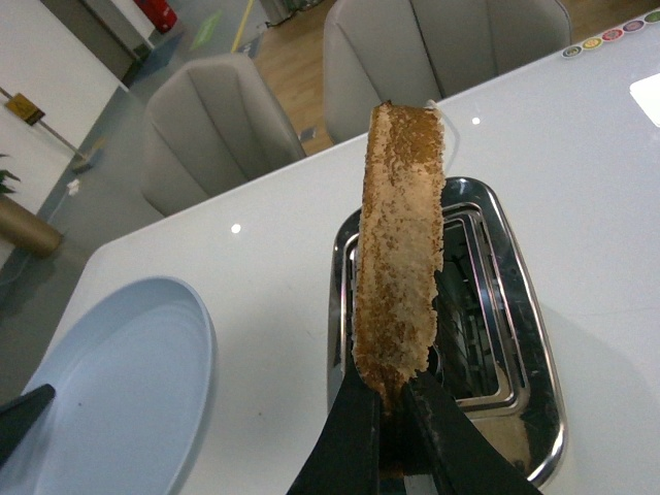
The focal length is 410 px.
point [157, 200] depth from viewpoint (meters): 1.042
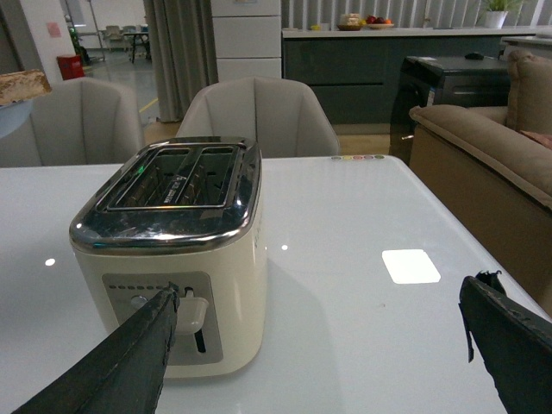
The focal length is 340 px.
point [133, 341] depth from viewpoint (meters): 0.075
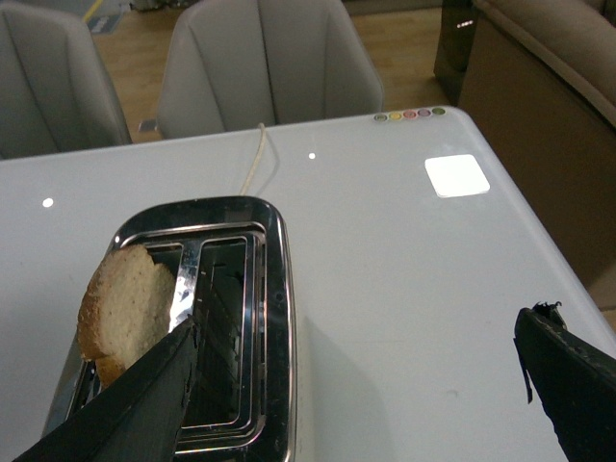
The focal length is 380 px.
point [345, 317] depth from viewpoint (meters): 0.468
